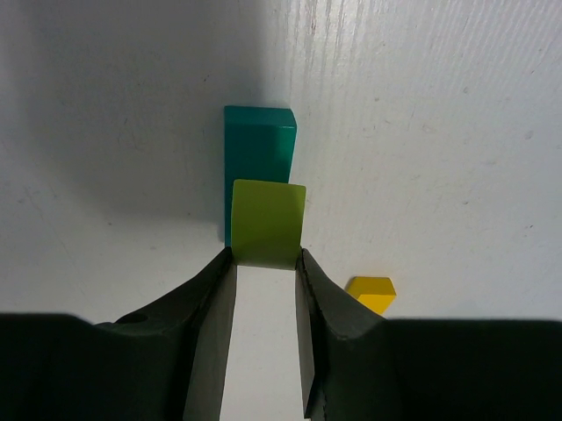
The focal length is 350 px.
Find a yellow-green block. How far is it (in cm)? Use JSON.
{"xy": [269, 219], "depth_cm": 12.0}
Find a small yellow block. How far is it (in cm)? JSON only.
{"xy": [371, 294], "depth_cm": 20.3}
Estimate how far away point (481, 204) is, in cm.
17.7
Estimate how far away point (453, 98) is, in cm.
13.2
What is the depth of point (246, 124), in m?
0.12
